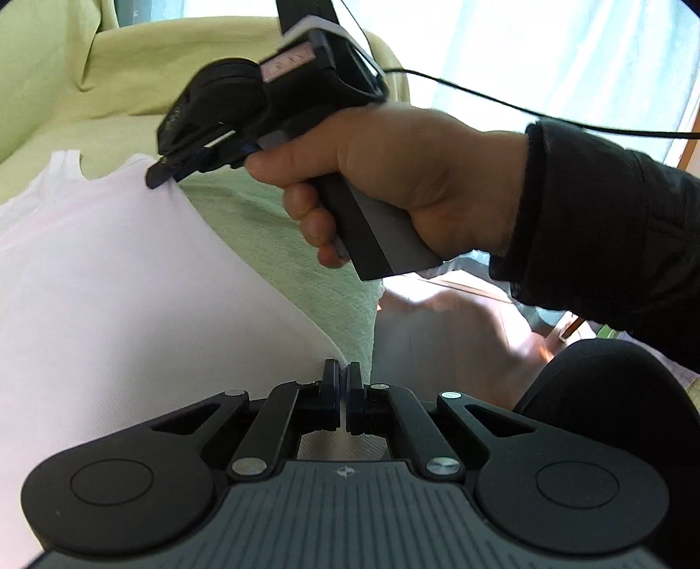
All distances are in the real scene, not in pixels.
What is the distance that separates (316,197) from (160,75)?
52.0cm

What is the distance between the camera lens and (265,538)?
4.0 centimetres

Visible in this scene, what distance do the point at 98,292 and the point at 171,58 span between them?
498 mm

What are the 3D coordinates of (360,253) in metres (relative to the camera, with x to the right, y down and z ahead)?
(0.008, -0.021, 0.160)

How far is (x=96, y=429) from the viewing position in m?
0.107

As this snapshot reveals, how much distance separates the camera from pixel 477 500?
0.159 feet

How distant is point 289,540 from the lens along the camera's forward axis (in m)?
0.040

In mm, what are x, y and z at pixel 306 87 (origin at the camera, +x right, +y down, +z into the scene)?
(-17, -94, 123)

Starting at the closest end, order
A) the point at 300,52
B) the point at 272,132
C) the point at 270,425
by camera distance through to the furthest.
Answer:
the point at 270,425 → the point at 300,52 → the point at 272,132

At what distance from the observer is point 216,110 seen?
0.433 ft

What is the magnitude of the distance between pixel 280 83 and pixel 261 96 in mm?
15

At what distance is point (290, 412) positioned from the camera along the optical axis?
8.3 centimetres

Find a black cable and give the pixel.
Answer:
[478, 94]

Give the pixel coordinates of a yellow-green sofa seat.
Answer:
(280, 245)

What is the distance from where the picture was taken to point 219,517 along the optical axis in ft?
0.143

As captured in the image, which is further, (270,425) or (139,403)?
(139,403)

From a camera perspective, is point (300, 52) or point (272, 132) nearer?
point (300, 52)

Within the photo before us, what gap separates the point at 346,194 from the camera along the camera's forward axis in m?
0.151

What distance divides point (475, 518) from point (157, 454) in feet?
0.214
